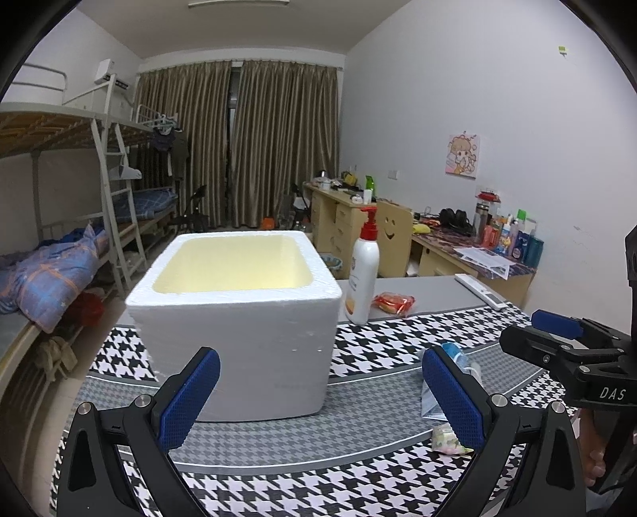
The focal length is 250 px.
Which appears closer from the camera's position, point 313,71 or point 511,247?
point 511,247

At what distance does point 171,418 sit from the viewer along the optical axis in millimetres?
60

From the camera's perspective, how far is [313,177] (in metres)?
3.617

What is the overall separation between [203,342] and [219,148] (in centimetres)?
373.6

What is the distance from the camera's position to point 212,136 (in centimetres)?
291.0

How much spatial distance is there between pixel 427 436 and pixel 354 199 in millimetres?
1811

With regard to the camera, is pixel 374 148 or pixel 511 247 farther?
pixel 374 148

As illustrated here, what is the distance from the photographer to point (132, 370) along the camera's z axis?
25.3 cm

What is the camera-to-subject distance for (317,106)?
10.206ft

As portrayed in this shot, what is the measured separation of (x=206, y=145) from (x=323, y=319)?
3786 millimetres

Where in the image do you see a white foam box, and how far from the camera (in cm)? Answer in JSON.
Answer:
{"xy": [235, 318], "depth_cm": 16.7}

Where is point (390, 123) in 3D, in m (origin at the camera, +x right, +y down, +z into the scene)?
(0.711, -1.564, 2.059)

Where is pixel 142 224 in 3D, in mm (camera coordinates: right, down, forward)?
(-1910, -566, 2079)

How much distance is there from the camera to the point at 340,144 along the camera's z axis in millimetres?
3398

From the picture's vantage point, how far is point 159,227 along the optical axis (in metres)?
2.728

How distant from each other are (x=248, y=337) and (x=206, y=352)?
0.082m

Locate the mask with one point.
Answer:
(454,351)

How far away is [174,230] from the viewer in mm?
3023

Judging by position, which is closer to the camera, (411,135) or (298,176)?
(411,135)
